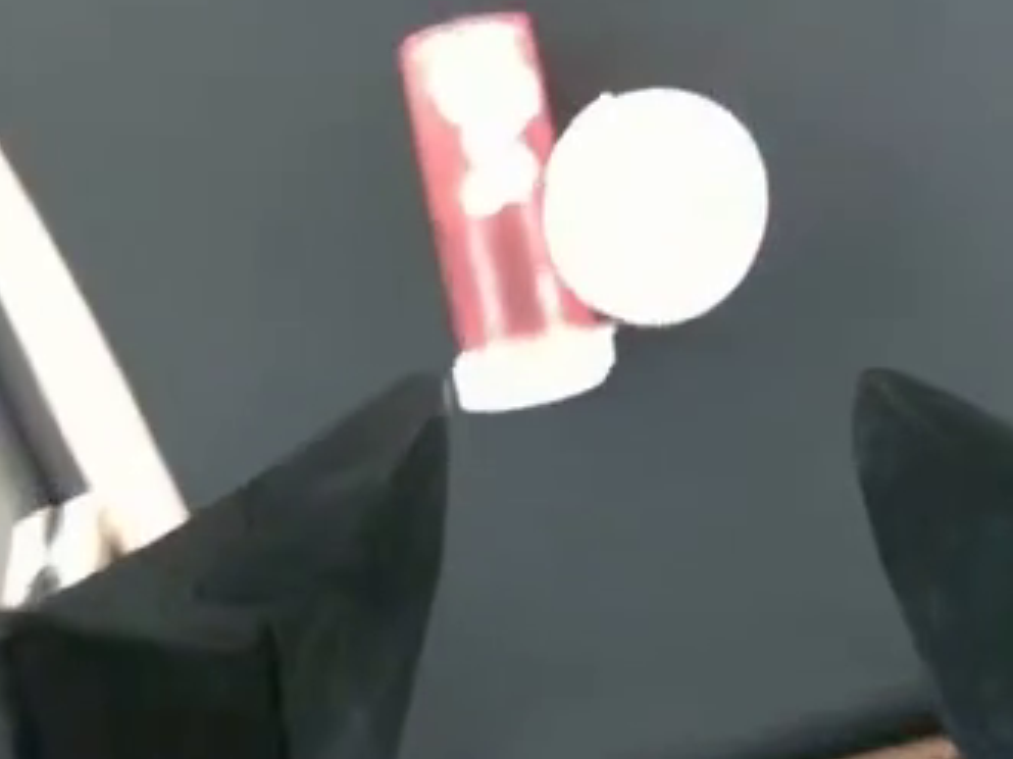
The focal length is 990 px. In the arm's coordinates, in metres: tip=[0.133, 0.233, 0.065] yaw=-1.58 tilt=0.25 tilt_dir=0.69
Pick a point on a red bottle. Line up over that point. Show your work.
Red bottle: at (534, 341)
Going straight down, the gripper lands at: (680, 268)
Gap right in the image ≈ -0.021 m
Gap up in the image ≈ -0.006 m
Image right, in the arm's axes = (cos(yaw), sin(yaw)) = (cos(-1.58), sin(-1.58)) = (-0.009, -1.000)
Image up, in the arm's axes = (-sin(yaw), cos(yaw)) = (1.000, -0.009)
Move = gap right * image right + gap up * image up = -0.021 * (-0.009, -1.000) + (-0.006) * (1.000, -0.009) = (-0.006, 0.021) m
Goal = tip + move = (0.133, 0.233) + (-0.006, 0.021) = (0.127, 0.254) m
Distance to move = sqrt((-0.006)^2 + 0.021^2) = 0.022 m
Lined up to begin with (within 0.02 m)? 0.022 >= 0.02, so no
